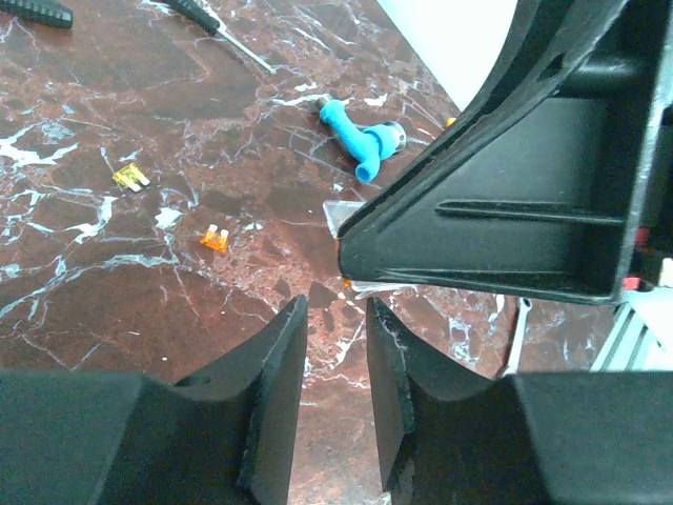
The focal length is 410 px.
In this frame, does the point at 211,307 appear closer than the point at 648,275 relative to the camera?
No

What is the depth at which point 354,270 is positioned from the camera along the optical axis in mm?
125

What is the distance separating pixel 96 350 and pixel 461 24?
66.6 centimetres

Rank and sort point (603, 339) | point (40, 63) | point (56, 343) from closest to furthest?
1. point (56, 343)
2. point (40, 63)
3. point (603, 339)

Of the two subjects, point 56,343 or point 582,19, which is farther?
point 56,343

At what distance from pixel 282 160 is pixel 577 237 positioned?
0.302 meters

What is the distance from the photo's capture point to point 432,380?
7.4cm

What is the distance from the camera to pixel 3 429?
2.9 cm

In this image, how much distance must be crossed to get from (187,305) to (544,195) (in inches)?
8.82

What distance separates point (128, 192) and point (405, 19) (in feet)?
1.947

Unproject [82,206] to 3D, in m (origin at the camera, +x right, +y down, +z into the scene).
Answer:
(-0.166, -0.031, 0.265)

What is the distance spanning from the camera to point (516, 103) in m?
0.111

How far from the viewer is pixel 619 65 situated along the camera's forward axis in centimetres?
10.3

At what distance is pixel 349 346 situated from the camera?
320mm

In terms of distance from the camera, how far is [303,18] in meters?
0.539

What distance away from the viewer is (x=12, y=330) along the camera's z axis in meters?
0.213

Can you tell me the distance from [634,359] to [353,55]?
22.03 inches

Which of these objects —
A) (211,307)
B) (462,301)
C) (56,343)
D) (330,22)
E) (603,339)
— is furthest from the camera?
(330,22)

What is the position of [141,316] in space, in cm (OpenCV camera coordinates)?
(-12.1, 3.8, 25.1)

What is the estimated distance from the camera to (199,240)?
0.976 feet

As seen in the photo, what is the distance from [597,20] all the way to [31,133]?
319 mm

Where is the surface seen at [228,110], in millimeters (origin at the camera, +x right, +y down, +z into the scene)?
(-101, -132, 380)

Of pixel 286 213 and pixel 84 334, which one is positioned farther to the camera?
pixel 286 213
